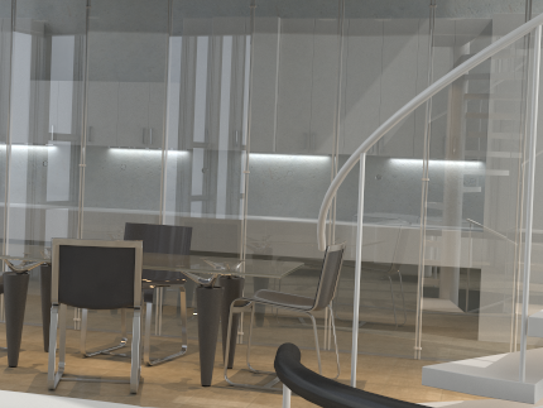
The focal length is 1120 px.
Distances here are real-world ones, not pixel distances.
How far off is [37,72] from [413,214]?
10.4 feet

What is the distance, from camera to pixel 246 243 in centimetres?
862

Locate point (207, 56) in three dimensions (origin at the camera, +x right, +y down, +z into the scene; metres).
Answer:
(-0.49, -1.14, 8.65)

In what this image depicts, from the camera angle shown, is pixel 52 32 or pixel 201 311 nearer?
pixel 201 311

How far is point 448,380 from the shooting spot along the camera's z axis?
358 centimetres

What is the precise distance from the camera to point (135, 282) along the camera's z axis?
6619 millimetres

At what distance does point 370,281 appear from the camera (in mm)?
8489

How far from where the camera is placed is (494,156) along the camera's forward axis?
8.31m

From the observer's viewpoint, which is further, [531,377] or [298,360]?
[298,360]

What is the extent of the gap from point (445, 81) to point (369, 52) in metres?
4.92

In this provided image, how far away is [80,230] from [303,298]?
2.30 meters

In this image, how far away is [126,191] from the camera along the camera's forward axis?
8808 millimetres

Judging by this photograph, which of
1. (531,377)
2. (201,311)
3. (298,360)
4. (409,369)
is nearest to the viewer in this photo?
(531,377)

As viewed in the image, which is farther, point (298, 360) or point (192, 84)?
point (192, 84)

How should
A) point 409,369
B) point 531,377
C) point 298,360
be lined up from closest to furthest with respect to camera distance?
1. point 531,377
2. point 298,360
3. point 409,369

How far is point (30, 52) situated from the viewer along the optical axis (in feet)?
29.3

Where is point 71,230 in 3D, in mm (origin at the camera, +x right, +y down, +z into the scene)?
(-1603, 214, 8877)

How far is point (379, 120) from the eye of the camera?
8433 millimetres

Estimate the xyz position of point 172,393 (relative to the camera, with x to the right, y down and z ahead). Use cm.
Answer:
(-60, 114, 675)

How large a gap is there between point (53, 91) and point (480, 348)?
3824 mm

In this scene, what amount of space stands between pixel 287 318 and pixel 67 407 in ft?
18.0

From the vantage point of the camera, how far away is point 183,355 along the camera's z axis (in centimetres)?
804

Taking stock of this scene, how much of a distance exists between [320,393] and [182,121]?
515 centimetres
